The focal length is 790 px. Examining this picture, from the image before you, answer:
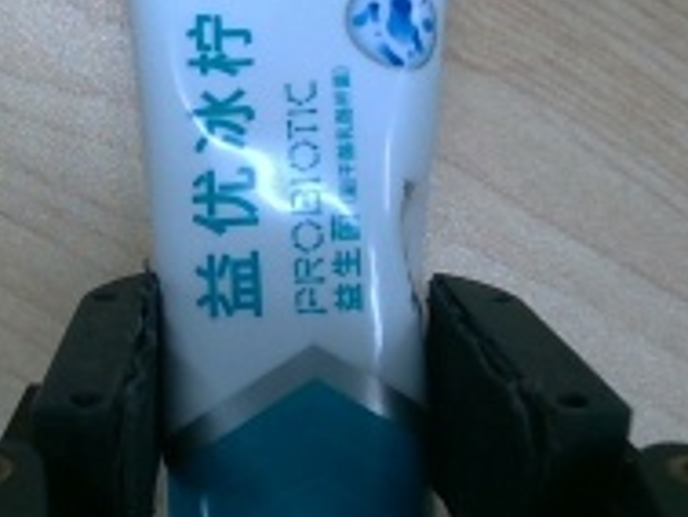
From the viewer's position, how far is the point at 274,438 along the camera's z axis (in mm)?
94

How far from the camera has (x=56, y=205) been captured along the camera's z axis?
0.108 metres

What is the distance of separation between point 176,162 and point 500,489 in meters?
0.053

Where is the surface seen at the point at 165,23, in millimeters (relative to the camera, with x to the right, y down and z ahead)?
(-23, -30, 99)

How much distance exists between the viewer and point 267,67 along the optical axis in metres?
0.099

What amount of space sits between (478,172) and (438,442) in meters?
0.044

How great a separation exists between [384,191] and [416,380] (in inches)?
0.98

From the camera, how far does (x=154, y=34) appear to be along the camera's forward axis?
3.90 inches

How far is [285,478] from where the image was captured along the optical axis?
0.094m

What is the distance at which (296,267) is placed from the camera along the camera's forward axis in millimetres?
96

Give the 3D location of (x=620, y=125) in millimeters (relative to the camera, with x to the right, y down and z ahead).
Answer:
(39, -19, 121)

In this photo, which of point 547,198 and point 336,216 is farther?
point 547,198

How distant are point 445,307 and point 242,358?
0.077 ft

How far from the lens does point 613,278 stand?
0.397ft

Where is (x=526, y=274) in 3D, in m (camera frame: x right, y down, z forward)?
(0.026, 0.002, 0.119)

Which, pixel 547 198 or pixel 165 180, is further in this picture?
pixel 547 198

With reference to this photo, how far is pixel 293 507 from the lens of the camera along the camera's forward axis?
93 mm

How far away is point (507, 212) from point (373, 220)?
0.093ft

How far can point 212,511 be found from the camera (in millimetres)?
90

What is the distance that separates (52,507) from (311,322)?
0.040 meters
